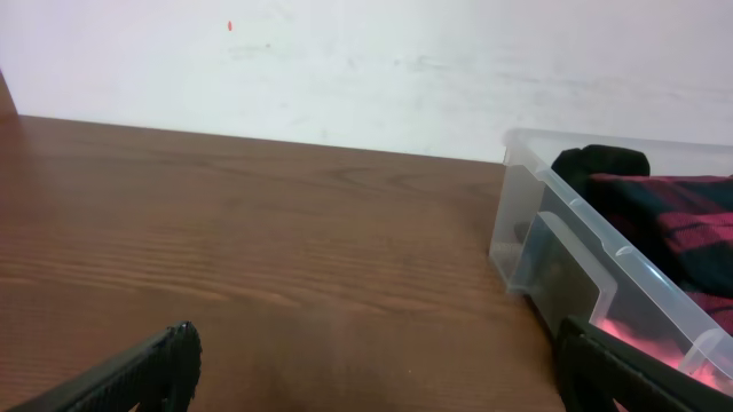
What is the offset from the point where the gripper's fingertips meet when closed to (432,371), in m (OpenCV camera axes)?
(0.049, 0.090, 0.184)

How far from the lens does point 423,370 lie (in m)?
0.279

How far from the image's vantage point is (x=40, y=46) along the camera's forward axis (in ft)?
1.759

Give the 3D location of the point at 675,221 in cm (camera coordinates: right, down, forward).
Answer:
(19.7, 0.9, 23.6)

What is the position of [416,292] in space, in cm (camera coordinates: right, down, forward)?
(4.4, 8.0, 34.8)

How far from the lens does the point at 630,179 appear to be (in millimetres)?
277

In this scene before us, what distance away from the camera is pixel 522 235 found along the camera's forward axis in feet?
1.091

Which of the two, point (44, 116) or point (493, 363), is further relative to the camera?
point (44, 116)

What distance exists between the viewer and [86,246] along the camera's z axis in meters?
0.354

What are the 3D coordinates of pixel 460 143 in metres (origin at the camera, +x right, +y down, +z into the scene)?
(0.148, -0.102, 0.597)

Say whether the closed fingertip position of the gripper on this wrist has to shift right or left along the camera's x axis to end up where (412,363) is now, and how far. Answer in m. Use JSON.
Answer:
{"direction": "right", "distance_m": 0.035}

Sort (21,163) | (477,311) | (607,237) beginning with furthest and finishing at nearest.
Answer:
(21,163) → (477,311) → (607,237)

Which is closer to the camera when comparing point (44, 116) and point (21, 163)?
point (21, 163)

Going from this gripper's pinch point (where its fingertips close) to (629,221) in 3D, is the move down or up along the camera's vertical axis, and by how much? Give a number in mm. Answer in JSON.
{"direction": "up", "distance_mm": 24}

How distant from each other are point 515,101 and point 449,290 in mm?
344

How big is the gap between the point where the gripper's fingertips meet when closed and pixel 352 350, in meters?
0.207

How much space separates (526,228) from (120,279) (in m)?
0.358

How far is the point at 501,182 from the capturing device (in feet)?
1.853

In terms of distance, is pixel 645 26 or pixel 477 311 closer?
pixel 477 311

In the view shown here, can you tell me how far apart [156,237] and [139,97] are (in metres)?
0.314

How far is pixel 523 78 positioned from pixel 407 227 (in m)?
0.295

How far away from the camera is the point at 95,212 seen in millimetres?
401

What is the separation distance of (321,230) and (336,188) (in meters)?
0.099

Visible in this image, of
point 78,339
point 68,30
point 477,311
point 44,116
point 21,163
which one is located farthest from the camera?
point 44,116

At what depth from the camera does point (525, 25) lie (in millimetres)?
501

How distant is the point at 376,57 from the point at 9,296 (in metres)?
0.473

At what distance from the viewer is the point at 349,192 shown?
491mm
